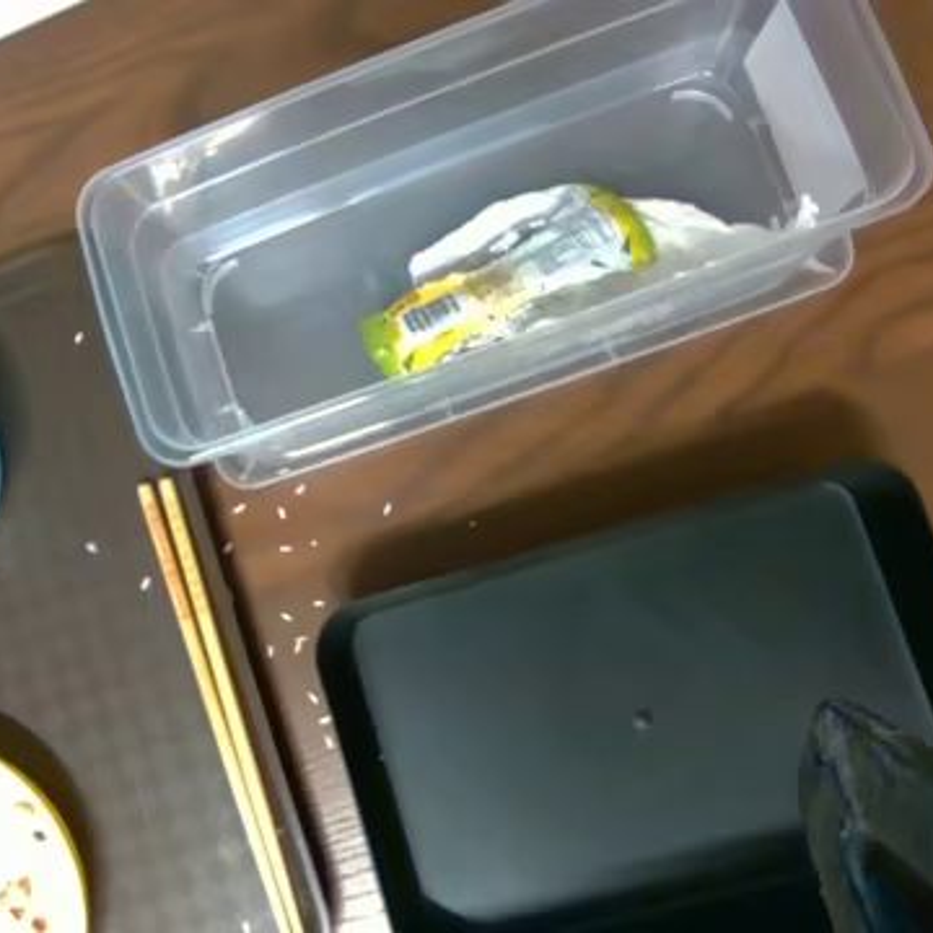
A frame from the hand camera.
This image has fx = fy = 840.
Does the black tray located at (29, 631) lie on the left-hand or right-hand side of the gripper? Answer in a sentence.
In this image, the black tray located at (29, 631) sits on the gripper's left.
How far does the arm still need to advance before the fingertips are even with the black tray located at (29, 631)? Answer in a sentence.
Looking down the gripper's axis, the fingertips are behind the black tray located at (29, 631) by 29.2 cm.
